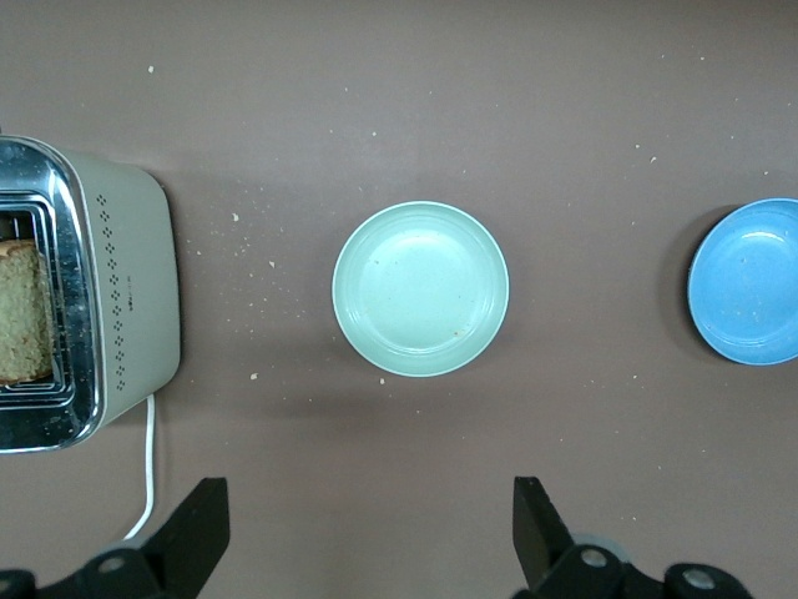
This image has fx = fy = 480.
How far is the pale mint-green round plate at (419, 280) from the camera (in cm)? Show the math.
Actual size ≈ 19.9 cm
Edges: (420, 201), (420, 376)
Size in the image = 376 − 201 = 175 px
Distance from the camera = focal length × actual size / size in the image = 480 × 19.9 / 175 = 54.6 cm
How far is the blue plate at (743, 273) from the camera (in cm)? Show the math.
Actual size ≈ 18.4 cm
Edges: (743, 207), (743, 362)
Size in the image = 362 − 207 = 155 px
Distance from the camera = focal length × actual size / size in the image = 480 × 18.4 / 155 = 57.0 cm
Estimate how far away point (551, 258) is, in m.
0.569
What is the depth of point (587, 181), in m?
0.559
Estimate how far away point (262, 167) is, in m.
0.538
